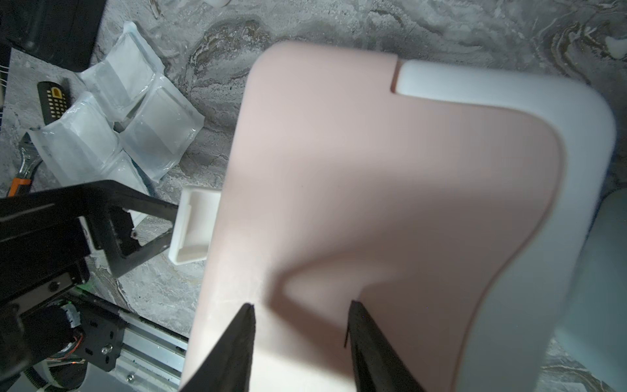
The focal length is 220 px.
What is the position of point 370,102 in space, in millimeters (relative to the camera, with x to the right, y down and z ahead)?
(30, -37, 98)

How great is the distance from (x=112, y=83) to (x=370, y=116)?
39.2cm

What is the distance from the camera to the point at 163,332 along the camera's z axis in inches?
11.79

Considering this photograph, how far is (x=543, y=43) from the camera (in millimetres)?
211

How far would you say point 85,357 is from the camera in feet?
1.039

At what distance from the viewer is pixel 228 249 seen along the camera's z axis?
110mm

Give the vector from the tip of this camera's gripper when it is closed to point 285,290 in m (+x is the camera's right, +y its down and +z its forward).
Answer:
(-0.009, -0.008, 0.008)

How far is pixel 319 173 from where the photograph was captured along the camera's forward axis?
0.102m

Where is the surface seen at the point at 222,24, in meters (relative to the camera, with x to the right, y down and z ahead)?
(-0.104, -0.202, 0.283)

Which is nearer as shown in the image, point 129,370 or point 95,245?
point 95,245

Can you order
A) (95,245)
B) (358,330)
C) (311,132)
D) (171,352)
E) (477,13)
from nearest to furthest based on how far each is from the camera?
(358,330)
(311,132)
(95,245)
(477,13)
(171,352)

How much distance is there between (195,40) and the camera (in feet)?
0.954

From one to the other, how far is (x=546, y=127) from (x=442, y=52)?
190 mm

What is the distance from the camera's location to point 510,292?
0.087 m

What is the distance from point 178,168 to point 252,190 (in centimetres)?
23.7

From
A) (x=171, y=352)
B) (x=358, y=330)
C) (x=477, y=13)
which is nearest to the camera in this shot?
(x=358, y=330)

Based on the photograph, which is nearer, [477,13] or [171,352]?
[477,13]

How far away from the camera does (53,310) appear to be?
31.2 centimetres

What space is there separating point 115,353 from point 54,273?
26.1 centimetres

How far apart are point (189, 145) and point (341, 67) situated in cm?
25.5

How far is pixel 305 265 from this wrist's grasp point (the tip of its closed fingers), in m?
0.020

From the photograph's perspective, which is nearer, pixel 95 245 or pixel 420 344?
pixel 420 344

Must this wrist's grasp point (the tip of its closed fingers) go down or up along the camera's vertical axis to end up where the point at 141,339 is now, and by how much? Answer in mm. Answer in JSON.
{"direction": "down", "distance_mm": 142}

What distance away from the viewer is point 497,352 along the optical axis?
0.288 feet

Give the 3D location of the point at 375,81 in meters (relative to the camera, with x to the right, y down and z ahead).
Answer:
(0.032, -0.046, 0.098)

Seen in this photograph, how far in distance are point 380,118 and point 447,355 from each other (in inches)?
3.82

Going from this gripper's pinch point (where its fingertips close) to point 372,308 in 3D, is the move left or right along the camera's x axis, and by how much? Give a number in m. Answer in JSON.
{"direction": "right", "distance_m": 0.030}
